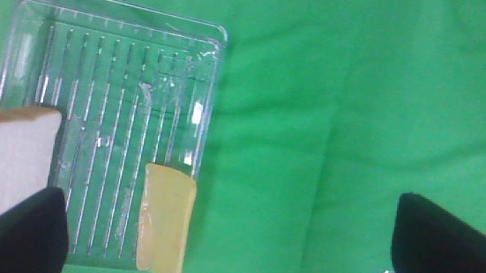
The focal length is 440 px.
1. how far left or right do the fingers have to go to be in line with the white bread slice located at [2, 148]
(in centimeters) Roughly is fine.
left by 12cm
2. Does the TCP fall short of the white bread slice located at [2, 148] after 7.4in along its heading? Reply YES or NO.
NO
